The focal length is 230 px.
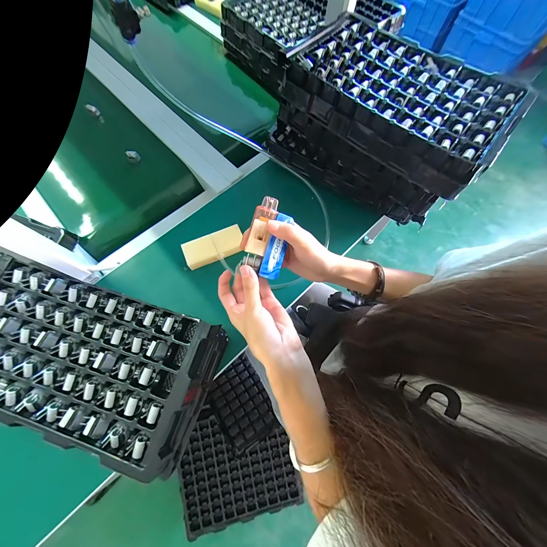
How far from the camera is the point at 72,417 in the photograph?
309 millimetres

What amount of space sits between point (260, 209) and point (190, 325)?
0.710 feet

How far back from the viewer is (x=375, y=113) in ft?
1.129

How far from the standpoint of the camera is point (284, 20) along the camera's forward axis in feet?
2.097

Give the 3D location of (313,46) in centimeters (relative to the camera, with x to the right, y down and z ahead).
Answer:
(6.6, -38.1, 38.8)

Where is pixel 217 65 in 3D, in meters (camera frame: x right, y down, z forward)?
(-0.198, -0.734, 0.816)

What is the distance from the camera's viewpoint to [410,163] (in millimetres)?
360

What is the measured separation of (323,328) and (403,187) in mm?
321

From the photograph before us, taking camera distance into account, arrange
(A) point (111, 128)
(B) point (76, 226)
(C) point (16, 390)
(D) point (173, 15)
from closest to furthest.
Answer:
(C) point (16, 390) < (B) point (76, 226) < (A) point (111, 128) < (D) point (173, 15)

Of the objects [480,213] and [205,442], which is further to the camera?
[480,213]

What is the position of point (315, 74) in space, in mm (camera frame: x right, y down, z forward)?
(68, -319, 372)

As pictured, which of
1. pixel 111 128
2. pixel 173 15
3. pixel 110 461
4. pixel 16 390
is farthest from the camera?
pixel 173 15

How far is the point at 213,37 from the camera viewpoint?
0.764 meters

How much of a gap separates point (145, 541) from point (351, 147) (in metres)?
1.448

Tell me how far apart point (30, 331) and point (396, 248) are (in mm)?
1484

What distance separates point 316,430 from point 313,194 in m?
0.449

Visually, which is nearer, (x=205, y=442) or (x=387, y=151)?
(x=387, y=151)

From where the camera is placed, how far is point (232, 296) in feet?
1.016

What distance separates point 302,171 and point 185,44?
0.826 metres

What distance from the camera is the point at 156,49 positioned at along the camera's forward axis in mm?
964

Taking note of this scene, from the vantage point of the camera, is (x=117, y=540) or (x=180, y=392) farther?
(x=117, y=540)

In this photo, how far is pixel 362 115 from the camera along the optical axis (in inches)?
14.14

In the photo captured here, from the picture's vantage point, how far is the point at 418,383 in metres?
0.239
